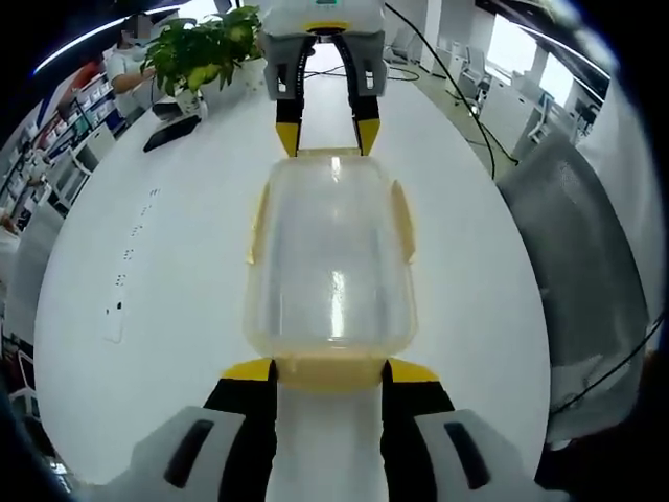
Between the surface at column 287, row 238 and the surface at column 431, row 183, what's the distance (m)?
0.216 m
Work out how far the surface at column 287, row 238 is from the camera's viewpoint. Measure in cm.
19.9 cm
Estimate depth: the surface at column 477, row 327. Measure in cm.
18.5 cm
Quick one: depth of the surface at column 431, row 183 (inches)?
10.9 in
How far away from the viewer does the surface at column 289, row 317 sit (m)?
0.173 m
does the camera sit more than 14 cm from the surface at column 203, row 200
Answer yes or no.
yes
